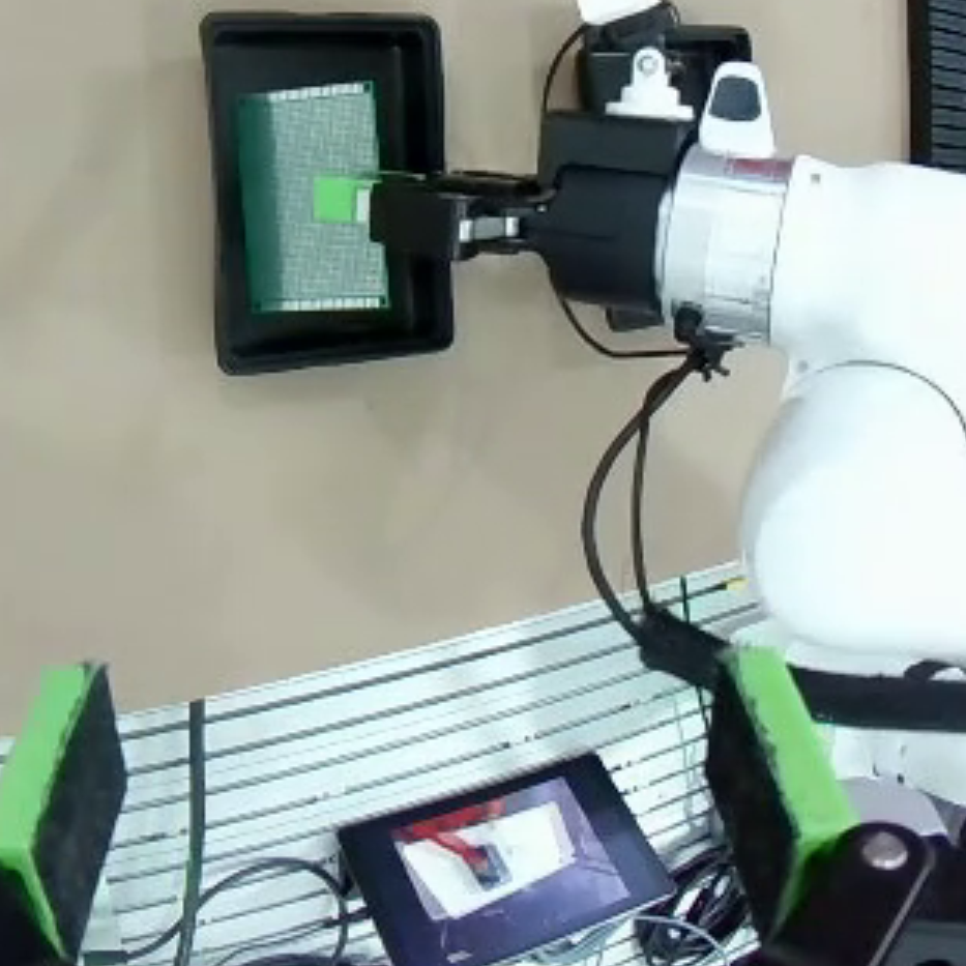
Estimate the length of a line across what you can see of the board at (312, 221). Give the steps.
Real size ≈ 12.4 cm
Edges: (304, 90), (318, 310)
Size in the image = √((318 − 304)² + (310 − 90)²) = 220 px
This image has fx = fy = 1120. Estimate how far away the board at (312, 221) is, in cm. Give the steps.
Distance = focal length × real size ÷ size in the image = 1120 × 12.4 ÷ 220 = 63.1 cm
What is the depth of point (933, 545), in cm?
38.2
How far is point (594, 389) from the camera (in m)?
0.722
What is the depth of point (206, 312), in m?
0.603
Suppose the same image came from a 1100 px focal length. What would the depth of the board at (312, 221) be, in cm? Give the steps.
Distance = focal length × real size ÷ size in the image = 1100 × 12.4 ÷ 220 = 62.0 cm
